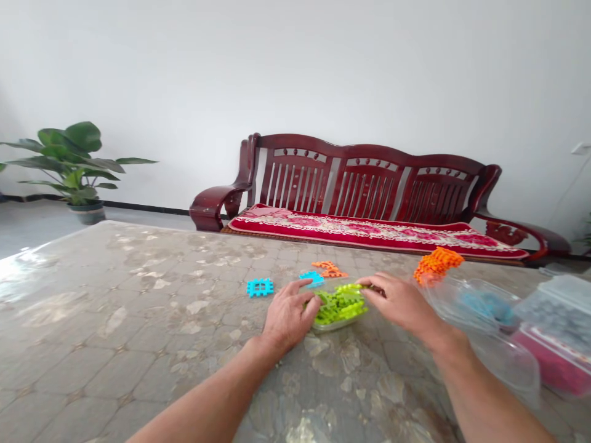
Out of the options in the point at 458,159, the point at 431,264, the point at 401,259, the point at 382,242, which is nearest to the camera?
the point at 431,264

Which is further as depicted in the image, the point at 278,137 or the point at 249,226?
the point at 278,137

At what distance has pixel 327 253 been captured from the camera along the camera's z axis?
0.601m

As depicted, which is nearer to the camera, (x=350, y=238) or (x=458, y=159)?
(x=350, y=238)

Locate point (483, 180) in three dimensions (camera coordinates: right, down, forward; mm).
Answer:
(1296, -375, 1234)

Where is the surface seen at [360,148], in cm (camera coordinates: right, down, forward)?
(43.7, -65.3, 126.0)

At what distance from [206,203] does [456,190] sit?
1.624 m

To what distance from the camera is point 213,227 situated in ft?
3.070

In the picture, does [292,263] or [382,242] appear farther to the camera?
[382,242]

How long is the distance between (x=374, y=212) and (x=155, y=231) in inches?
49.23

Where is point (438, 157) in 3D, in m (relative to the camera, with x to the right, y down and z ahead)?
(0.967, -0.573, 1.233)

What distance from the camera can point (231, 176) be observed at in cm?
221.6

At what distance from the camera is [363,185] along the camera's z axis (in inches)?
52.13

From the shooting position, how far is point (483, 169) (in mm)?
1232

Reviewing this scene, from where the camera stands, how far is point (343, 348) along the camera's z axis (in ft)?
1.052

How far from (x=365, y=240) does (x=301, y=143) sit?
90.4cm

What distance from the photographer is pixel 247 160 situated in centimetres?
126.8

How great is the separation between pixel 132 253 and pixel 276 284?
386mm

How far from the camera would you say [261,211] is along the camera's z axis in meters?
1.226

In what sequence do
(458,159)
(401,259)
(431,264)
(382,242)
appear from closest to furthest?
(431,264) → (401,259) → (382,242) → (458,159)

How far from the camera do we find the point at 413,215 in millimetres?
1373

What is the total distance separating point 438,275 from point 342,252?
0.858ft

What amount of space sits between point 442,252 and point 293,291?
15.78 inches
